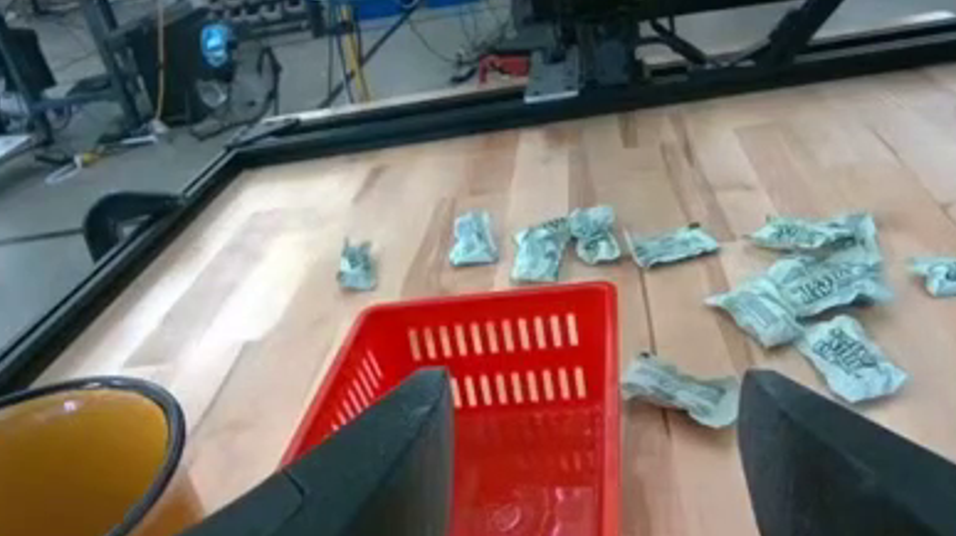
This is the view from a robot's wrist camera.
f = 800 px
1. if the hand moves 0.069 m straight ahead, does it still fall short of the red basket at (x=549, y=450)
Yes.
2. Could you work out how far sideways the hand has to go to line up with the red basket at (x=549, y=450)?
Left: 0.003 m.
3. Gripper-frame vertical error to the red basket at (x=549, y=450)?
Down: 0.095 m.
